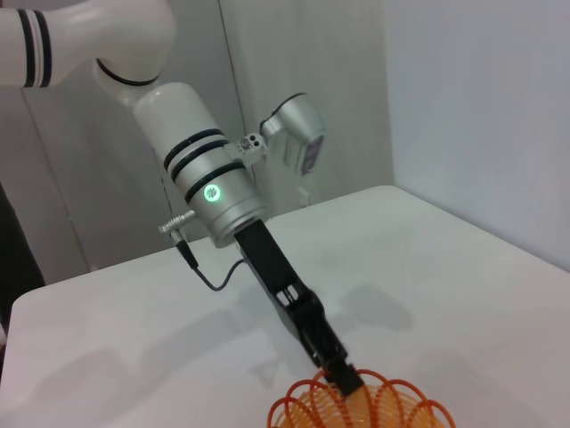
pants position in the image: No pants in view
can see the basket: 1
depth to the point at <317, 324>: 40.9 cm
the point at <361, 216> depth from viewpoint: 82.7 cm
